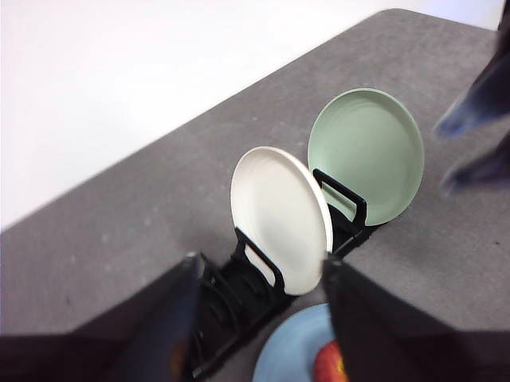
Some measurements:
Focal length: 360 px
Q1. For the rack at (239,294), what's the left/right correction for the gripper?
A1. left by 3.1 centimetres

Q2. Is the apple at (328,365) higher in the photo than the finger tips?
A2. no

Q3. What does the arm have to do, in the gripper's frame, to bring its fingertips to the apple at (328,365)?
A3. right by 1.7 centimetres, down by 0.2 centimetres, back by 4.4 centimetres

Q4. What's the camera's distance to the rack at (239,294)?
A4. 52.5 centimetres

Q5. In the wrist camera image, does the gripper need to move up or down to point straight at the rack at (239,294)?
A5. down

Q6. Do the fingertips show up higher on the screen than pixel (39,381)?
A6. yes

